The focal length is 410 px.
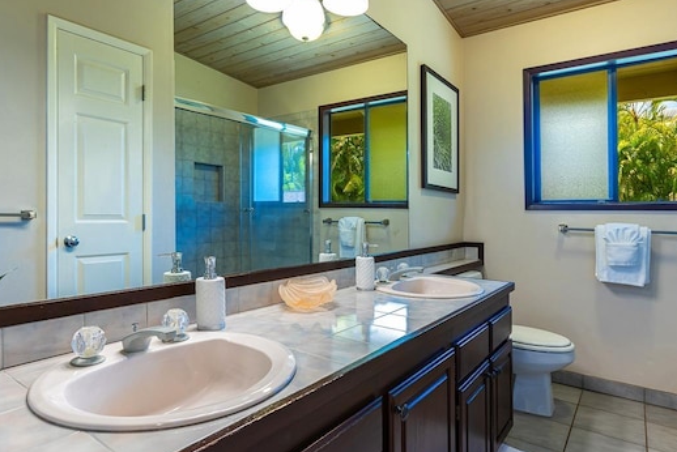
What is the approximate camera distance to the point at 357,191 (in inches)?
79.2

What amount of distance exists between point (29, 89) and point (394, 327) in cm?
105

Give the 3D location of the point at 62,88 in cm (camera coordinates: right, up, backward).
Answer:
(-63, 31, -93)

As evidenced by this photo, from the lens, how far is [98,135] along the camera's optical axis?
100 centimetres

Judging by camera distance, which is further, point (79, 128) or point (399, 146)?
point (399, 146)

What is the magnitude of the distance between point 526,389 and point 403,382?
1637mm

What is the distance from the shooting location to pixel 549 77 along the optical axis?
2.82 m

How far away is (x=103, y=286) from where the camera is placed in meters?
1.01

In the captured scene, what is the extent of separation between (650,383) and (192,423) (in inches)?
112

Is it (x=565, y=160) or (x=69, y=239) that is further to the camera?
(x=565, y=160)

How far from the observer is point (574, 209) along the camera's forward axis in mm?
2657

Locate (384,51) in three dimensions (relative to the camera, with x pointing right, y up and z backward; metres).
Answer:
(0.24, 0.92, -2.15)

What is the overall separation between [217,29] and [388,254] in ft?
4.26

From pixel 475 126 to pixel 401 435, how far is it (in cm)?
253

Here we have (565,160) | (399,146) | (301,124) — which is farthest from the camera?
(565,160)

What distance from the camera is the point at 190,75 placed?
1.25 meters

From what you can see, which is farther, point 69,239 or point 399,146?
point 399,146

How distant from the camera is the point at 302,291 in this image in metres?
1.37

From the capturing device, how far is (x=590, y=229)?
260 centimetres

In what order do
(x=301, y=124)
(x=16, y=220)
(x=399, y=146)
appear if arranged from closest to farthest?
(x=16, y=220) < (x=301, y=124) < (x=399, y=146)

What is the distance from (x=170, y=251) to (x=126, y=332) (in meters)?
0.24

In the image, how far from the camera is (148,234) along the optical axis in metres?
1.11

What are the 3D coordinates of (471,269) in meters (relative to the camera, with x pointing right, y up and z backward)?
(0.89, -0.29, -2.74)
